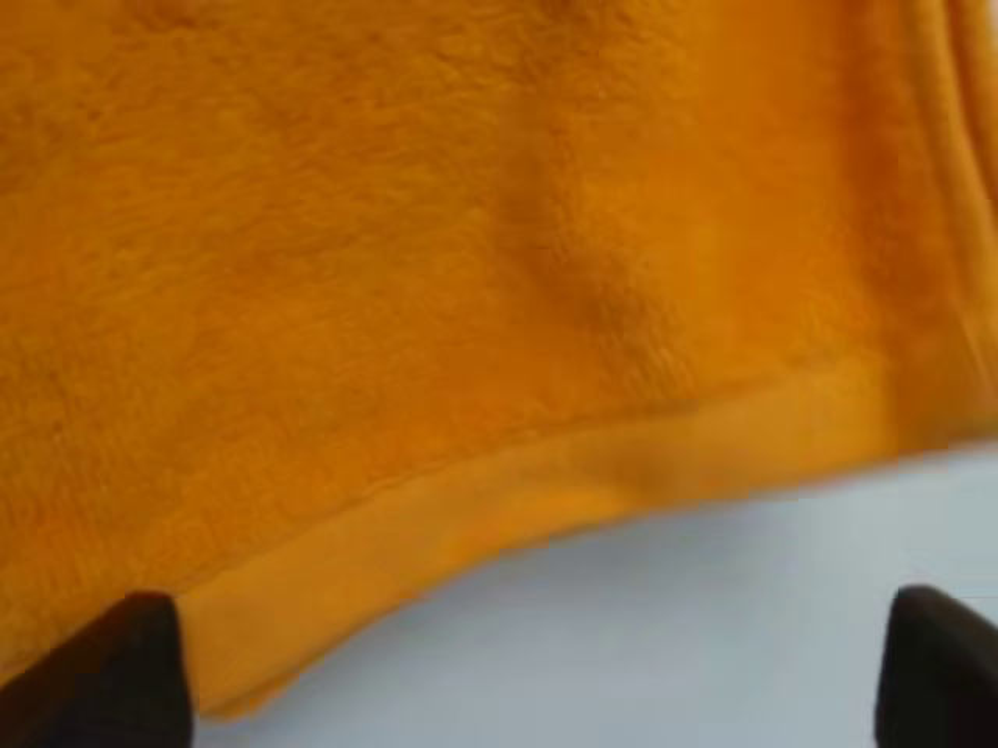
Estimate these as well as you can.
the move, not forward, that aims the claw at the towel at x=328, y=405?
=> About 2.7 cm left and 1.6 cm up.
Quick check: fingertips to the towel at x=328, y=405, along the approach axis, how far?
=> Approx. 2.8 cm.
